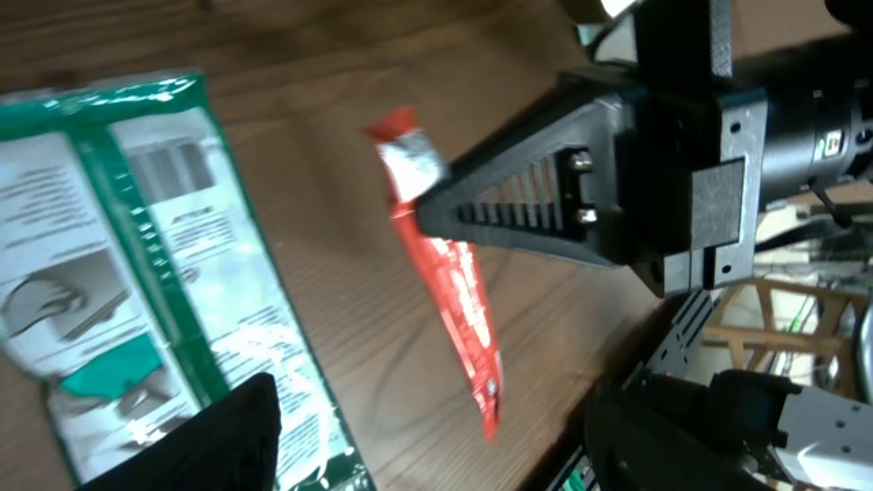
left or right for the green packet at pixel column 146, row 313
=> Left!
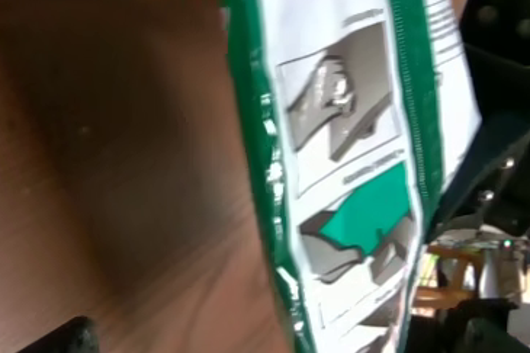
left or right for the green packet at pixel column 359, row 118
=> Right!
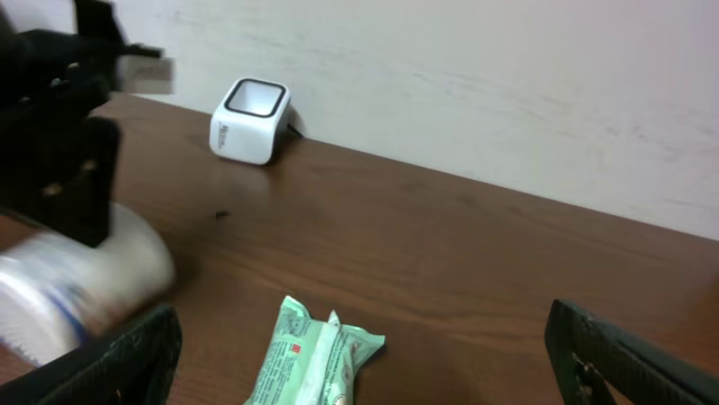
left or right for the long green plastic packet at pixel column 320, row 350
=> Left!
